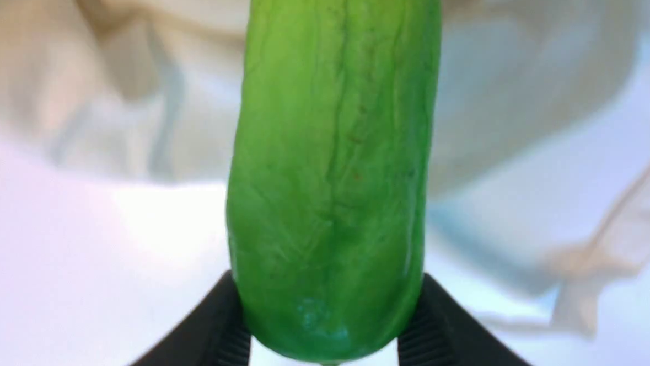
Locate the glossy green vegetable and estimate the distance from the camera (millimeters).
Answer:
(336,161), 92 millimeters

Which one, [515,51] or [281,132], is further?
[515,51]

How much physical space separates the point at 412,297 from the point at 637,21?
0.211 meters

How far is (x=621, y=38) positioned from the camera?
23.8cm

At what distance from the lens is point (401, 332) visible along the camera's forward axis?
10.1 centimetres

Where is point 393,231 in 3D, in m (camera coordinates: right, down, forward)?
(0.013, 0.009, 0.095)

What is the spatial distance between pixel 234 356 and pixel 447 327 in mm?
39

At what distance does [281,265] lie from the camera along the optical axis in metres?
0.095

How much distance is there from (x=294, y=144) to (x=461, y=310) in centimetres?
4.5

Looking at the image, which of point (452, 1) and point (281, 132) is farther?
point (452, 1)

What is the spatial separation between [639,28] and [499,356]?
221mm

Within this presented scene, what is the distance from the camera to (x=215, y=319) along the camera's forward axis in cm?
9.0

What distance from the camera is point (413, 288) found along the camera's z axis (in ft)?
0.327

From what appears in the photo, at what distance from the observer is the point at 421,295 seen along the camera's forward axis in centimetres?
10.1

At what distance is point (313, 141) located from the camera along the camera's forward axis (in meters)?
0.092

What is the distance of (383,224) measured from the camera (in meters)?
0.094

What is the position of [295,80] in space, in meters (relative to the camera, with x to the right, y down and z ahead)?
(-0.006, -0.019, 0.093)
